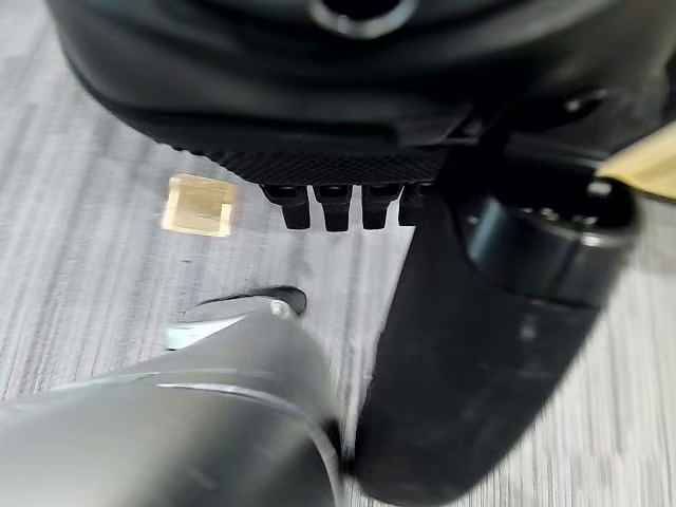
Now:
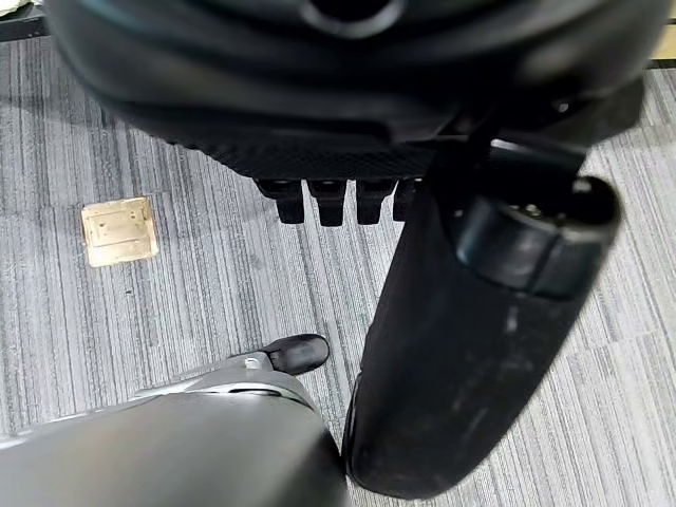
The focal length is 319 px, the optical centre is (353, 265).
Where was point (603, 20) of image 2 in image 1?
on the gripper
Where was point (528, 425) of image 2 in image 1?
out of view
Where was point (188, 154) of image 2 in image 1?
hidden
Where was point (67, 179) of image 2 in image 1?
hidden
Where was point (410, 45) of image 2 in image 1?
on the gripper
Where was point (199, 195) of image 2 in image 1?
hidden
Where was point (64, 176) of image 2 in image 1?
hidden
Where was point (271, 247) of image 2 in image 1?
[325, 264]
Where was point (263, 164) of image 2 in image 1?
on the gripper
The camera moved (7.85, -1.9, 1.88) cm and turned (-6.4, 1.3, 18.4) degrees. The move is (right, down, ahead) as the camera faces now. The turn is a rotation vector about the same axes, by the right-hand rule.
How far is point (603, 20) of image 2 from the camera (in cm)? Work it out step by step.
In image 1: it moves with the camera, so can't triangulate
Depth: about 3.7 cm
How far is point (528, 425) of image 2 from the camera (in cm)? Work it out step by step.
In image 1: out of view, so can't triangulate
Depth: about 63.8 cm
